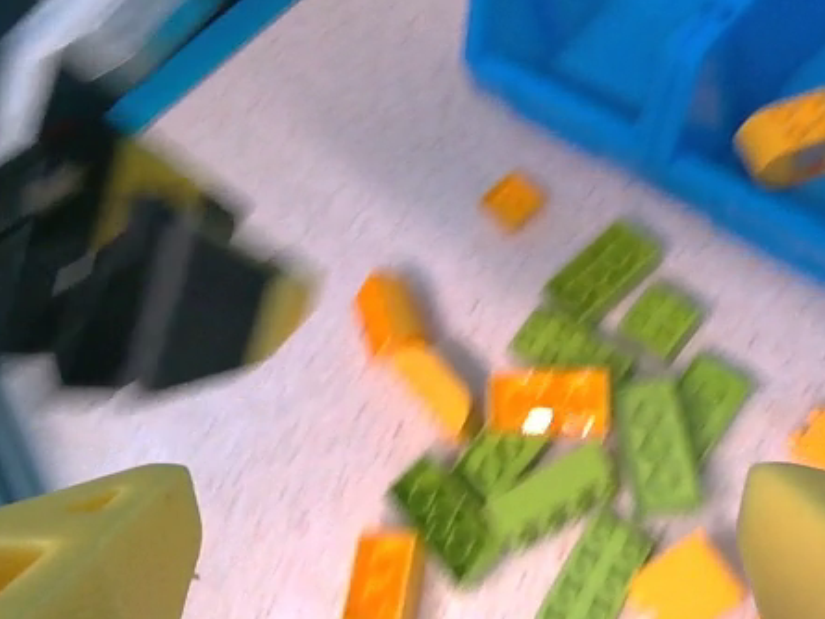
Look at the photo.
**Question:** Which of the lime green brick at (659, 462) or the lime green lego at (621, 258) sits with a smaller gap to the image's lower border?
**Answer:** the lime green brick

**Question:** Suppose the picture is drawn on a screen starting at its top row. Which shows up first, the lime green lego at (621, 258) or the lime green brick at (659, 462)?
**Answer:** the lime green lego

**Question:** If I exchange the positions of the lime green brick at (659, 462) and the orange brick at (534, 403), which way does the lime green brick at (659, 462) travel in this photo, left or right?
**Answer:** left

**Question:** If a card slides sideways across the lens and the orange brick at (534, 403) is still visible after the lime green brick at (659, 462) is hidden, which side did the card come from, right or left?
**Answer:** right

